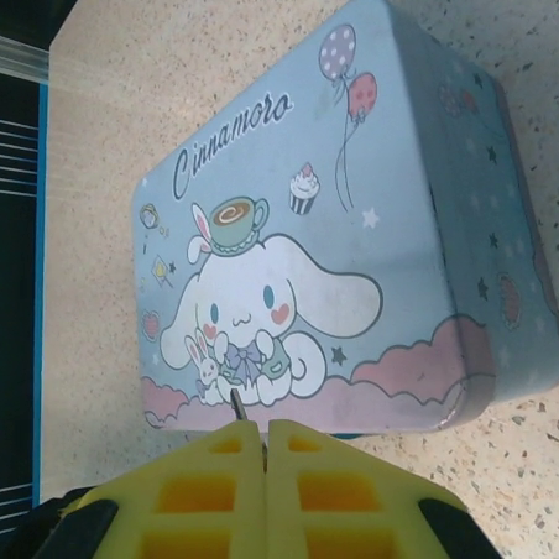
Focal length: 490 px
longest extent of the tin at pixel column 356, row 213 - 183 millimetres
